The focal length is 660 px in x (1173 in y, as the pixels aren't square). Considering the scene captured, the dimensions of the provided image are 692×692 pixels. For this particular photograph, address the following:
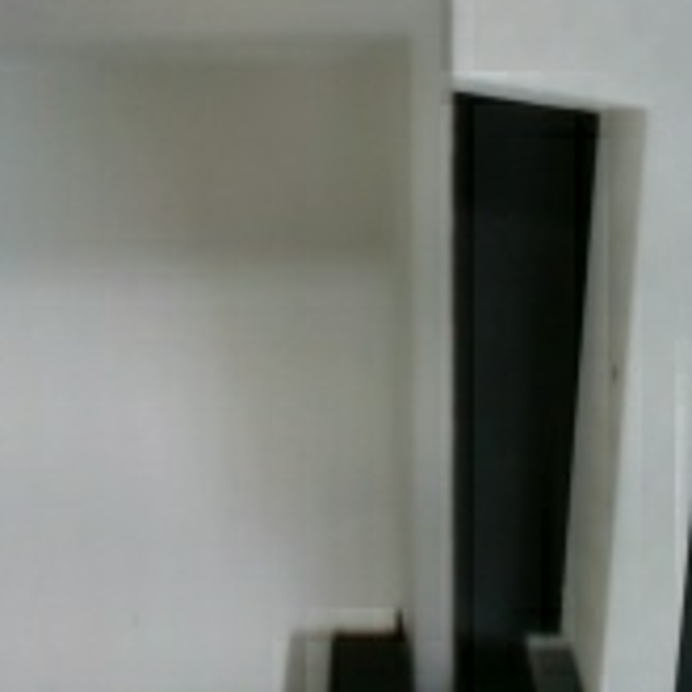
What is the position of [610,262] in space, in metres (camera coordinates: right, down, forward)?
(0.071, -0.013, 0.176)

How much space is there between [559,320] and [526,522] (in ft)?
0.116

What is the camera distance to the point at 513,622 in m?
0.200

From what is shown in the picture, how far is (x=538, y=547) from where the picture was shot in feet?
0.647

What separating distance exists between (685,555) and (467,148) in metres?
0.084

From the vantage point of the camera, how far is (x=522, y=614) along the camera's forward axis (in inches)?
7.85

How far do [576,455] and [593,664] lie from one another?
1.35 inches

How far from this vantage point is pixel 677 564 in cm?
16.8

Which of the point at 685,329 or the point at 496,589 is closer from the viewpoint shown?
the point at 685,329

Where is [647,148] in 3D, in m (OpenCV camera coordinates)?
(0.073, -0.027, 0.158)

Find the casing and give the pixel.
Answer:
(157, 375)

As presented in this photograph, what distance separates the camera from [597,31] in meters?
0.155

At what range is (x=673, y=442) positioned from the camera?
0.540 ft

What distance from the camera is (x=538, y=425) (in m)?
0.193

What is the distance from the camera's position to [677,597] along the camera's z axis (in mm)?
169

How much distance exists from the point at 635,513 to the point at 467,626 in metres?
0.055
